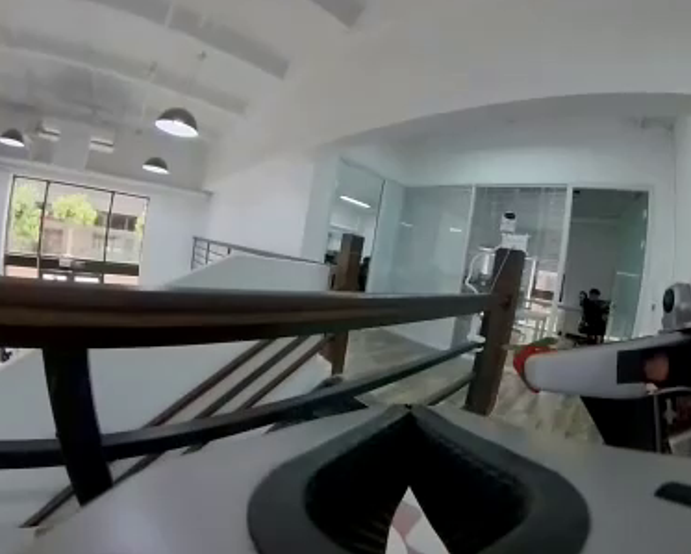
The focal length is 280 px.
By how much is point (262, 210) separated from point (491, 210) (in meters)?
3.254

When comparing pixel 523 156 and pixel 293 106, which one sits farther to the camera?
pixel 293 106

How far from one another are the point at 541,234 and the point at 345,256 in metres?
2.367

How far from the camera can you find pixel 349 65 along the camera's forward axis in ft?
8.393

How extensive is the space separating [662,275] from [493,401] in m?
2.408

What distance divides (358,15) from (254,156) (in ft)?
7.962

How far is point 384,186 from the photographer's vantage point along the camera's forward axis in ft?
13.569

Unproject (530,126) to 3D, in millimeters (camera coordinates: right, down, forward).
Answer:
(2210, -1908, 2712)

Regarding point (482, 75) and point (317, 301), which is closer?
point (317, 301)

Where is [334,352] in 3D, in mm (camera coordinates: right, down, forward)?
(-111, 681, 2499)

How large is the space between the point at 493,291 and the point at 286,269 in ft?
4.982

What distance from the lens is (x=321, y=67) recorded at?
2.995 m

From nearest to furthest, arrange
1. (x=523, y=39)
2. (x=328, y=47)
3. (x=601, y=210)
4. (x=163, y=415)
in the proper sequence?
(x=523, y=39)
(x=163, y=415)
(x=601, y=210)
(x=328, y=47)

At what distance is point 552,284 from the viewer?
266.3 cm

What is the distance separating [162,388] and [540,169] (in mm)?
4210

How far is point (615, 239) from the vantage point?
2.459m

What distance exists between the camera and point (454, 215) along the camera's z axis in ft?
12.105

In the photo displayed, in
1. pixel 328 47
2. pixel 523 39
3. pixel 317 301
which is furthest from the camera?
pixel 328 47

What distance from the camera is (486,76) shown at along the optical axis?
4.648 ft

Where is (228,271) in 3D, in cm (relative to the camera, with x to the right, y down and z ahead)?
(-80.8, -3.7, 193.9)

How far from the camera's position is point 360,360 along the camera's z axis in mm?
3115

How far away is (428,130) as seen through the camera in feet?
6.579
